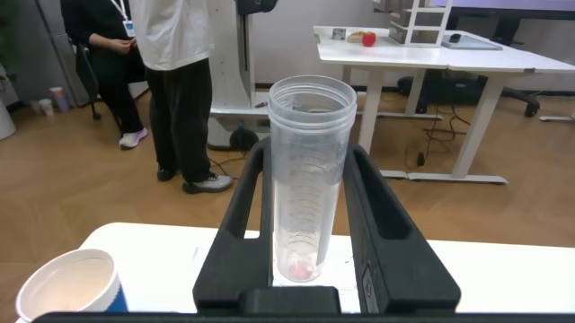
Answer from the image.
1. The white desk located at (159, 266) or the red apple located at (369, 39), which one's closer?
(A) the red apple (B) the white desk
B
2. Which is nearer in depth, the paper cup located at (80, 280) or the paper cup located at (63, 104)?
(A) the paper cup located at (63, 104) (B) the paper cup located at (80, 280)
B
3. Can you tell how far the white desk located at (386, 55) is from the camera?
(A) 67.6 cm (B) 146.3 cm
B
